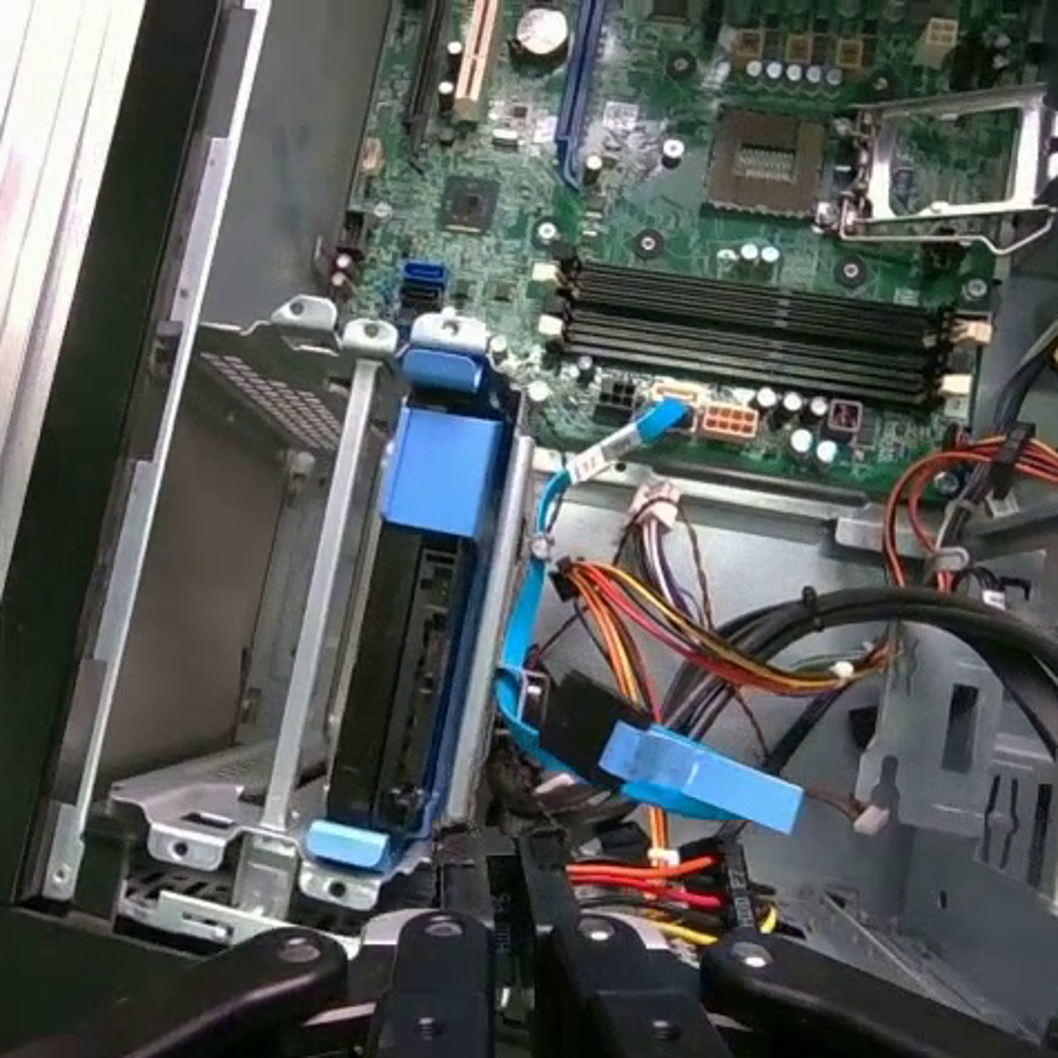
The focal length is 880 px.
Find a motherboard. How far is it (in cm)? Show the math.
Position in the image: (627, 183)
Edges: (357, 165), (1001, 255)
Span in the image = √((1001 - 357)² + (255 - 165)²) = 650 px
True span ≈ 24.7 cm
Distance = focal length × true span / span in the image = 880 × 24.7 / 650 = 33.4 cm
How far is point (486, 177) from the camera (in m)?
0.353
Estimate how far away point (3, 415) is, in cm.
39.2
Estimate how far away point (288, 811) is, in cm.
19.7
